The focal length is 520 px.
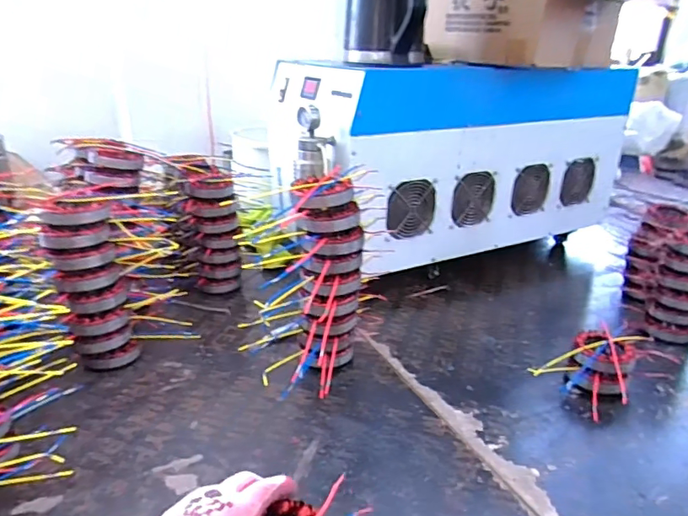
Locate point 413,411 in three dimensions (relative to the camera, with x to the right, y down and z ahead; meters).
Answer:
(0.094, 0.208, 0.701)

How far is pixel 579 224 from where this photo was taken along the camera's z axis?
127.5 cm

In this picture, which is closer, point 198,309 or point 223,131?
point 198,309

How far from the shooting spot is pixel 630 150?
2.093m

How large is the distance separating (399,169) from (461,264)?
31.6cm

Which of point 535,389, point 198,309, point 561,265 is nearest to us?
point 535,389

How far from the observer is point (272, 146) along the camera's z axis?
1.162 m

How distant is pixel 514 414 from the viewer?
0.708 m

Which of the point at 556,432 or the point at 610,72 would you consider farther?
the point at 610,72

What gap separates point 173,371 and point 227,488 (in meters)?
0.420

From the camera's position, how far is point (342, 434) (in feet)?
2.171

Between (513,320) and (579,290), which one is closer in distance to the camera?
(513,320)

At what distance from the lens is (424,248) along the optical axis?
1.026 meters

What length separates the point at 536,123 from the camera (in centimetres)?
105.7

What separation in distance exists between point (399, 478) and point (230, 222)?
1.830ft

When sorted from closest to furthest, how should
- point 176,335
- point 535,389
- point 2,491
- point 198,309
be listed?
point 2,491 → point 535,389 → point 176,335 → point 198,309

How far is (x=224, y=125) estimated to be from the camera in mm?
1600

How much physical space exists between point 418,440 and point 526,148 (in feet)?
2.237

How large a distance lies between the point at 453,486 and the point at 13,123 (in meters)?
1.877

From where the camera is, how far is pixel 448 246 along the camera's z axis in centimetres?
105.8

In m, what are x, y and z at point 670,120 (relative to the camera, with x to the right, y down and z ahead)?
(1.287, -0.543, 2.043)

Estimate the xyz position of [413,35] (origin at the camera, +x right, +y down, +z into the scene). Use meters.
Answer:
(0.117, -0.374, 0.873)

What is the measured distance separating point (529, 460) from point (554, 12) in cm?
71.3
